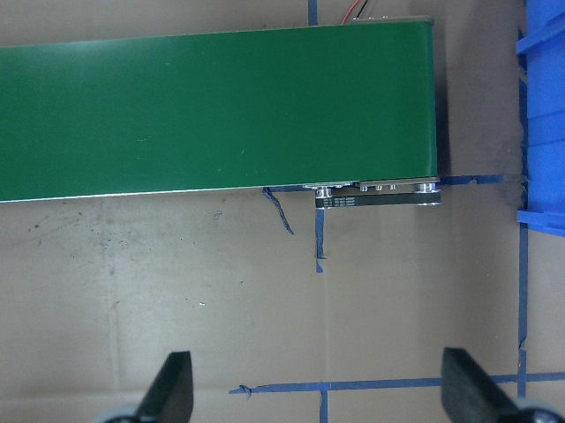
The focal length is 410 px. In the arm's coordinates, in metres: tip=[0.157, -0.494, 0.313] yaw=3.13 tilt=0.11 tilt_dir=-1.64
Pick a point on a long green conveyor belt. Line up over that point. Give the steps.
Long green conveyor belt: pixel (301, 106)
Spot straight below the gripper: (294, 260)
Gap right in the picture ≈ 0.008 m
Gap up in the picture ≈ 0.159 m
Picture right, in the arm's axes = (cos(yaw), sin(yaw)) = (cos(3.13), sin(3.13)) = (-1.000, 0.012)
Picture up, in the arm's axes = (-sin(yaw), cos(yaw)) = (-0.012, -1.000)
Move = gap right × picture right + gap up × picture up = 0.008 × (-1.000, 0.012) + 0.159 × (-0.012, -1.000) = (-0.010, -0.159) m
Goal = tip + move = (0.157, -0.494) + (-0.010, -0.159) = (0.147, -0.653) m
Length of the move = √((-0.010)² + (-0.159)²) = 0.159 m
Lined up before the move (within 0.02 m)? 0.159 ≥ 0.02, so no
